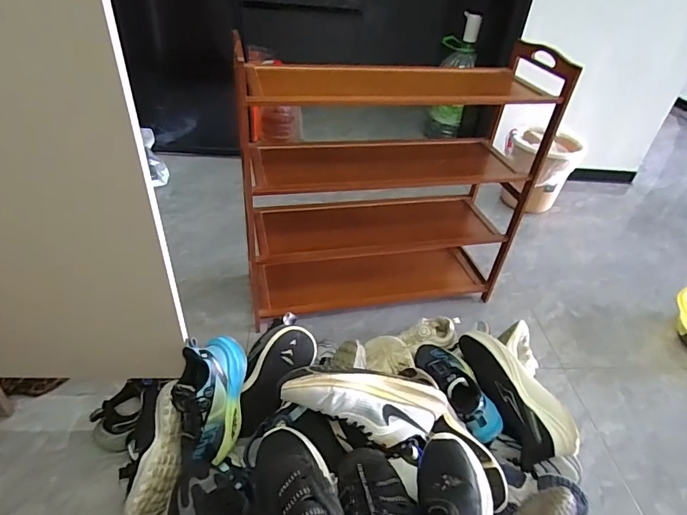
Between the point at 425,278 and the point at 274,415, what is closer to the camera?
the point at 274,415

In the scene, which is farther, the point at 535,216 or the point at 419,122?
the point at 419,122

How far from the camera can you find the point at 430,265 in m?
1.244

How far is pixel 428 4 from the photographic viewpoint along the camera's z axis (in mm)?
2316

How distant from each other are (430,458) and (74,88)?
34.35 inches

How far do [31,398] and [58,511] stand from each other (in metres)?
0.252

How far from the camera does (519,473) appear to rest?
746mm

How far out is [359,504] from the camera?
0.583 m

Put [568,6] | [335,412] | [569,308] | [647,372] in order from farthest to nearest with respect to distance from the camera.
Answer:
[568,6] > [569,308] > [647,372] > [335,412]

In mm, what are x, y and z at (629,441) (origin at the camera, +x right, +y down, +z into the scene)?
(612, 394, 924)

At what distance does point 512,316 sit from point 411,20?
6.190ft

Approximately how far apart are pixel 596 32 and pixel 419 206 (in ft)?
3.855

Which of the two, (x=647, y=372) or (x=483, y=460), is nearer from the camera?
(x=483, y=460)

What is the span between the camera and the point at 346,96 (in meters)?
1.224

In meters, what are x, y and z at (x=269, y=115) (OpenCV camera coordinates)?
(-0.315, -0.601, 1.832)

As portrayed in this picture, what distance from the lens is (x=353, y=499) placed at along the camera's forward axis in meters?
0.597

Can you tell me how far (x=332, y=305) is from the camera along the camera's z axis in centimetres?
124.5

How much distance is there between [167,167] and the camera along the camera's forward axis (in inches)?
61.54

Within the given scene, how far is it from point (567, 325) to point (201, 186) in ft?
4.387

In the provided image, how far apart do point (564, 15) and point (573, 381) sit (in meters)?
1.500

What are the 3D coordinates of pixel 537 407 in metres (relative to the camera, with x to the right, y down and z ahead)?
(0.347, 0.267, 0.770)

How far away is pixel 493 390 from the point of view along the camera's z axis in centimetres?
83.4

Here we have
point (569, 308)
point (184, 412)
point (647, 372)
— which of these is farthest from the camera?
point (569, 308)
